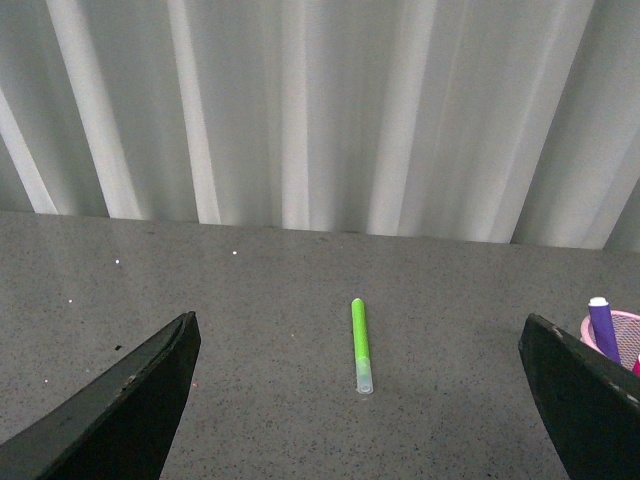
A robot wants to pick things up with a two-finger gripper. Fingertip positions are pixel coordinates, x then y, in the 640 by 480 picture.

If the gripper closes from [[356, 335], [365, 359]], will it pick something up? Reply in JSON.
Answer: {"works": false, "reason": "too_narrow"}

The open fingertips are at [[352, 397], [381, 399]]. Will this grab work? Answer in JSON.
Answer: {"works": false, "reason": "misses"}

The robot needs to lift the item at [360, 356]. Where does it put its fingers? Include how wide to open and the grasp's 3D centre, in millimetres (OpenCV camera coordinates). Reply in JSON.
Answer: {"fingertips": [[343, 339], [376, 340]], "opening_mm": 38, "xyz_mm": [46, 109, 462]}

